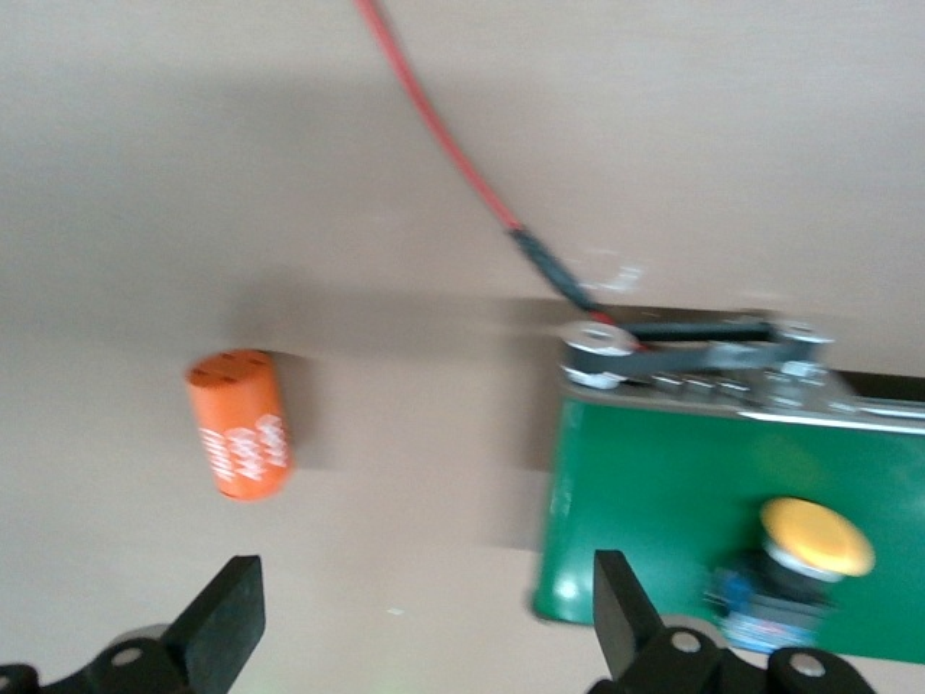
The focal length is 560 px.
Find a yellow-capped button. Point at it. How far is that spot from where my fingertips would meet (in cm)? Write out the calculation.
Where the fingertips would meet: pixel (431, 565), depth ≈ 16.4 cm
Yellow-capped button: pixel (812, 547), depth ≈ 25.3 cm
Forward = object depth − fingertip depth = 25.3 − 16.4 = 8.9 cm
Right of the fingertips ≈ 16.8 cm
Down from the fingertips ≈ 2.6 cm
Straight-line distance = √(forward² + right² + down²) = √(8.9² + 16.8² + 2.6²) = 19.2 cm
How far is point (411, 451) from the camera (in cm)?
35.7
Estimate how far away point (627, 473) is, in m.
0.263
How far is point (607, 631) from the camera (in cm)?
13.4
